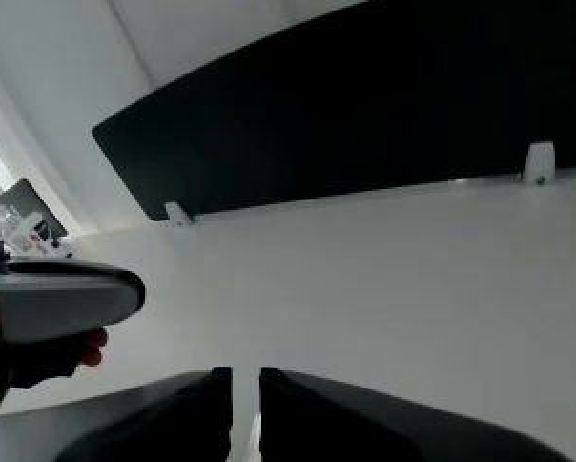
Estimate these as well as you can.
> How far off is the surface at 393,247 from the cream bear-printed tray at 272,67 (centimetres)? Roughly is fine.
Can't see any cream bear-printed tray
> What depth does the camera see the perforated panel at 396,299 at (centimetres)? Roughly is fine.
No perforated panel in this image
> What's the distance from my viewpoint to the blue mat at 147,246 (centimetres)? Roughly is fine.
Not found
